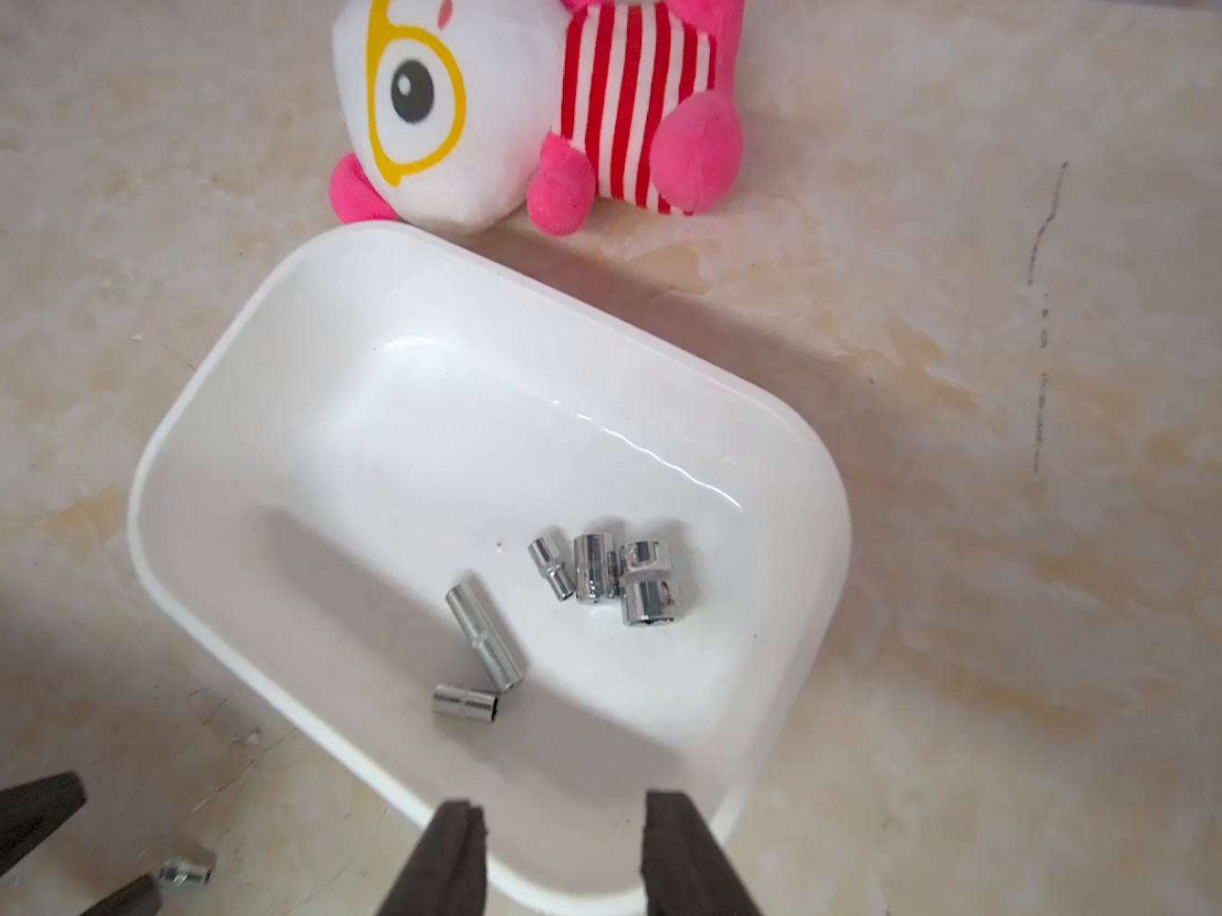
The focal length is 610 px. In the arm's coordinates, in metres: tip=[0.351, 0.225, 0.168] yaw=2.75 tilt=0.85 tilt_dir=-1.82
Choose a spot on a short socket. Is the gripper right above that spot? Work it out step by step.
Short socket: pixel (467, 701)
Spot straight below the gripper: (618, 793)
Error right in the image ≈ -0.061 m
Error up in the image ≈ 0.031 m
Image right, in the arm's axes = (cos(yaw), sin(yaw)) = (cos(2.75), sin(2.75)) = (-0.924, 0.382)
Image up, in the arm's axes = (-sin(yaw), cos(yaw)) = (-0.382, -0.924)
Move = error right · image right + error up · image up = -0.061 · (-0.924, 0.382) + 0.031 · (-0.382, -0.924) = (0.045, -0.052) m
Goal = tip + move = (0.351, 0.225) + (0.045, -0.052) = (0.396, 0.173) m
Distance to move = √(0.045² + (-0.052)²) = 0.069 m
Lined up (within 0.02 m)? 0.069 ≥ 0.02, so no
